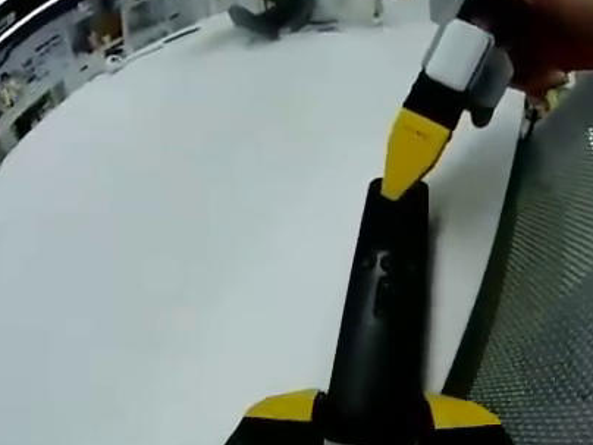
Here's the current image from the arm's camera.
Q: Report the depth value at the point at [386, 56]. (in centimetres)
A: 37.6 cm or so.
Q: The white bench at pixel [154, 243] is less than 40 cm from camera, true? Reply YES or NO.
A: YES
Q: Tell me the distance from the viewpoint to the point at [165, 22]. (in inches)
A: About 88.0 in.
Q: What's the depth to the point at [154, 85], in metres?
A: 0.470 m or so.
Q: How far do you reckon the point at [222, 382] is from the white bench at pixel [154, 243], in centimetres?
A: I'd say 11.6 cm.
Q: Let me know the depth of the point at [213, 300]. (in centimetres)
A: Depth: 16.9 cm.
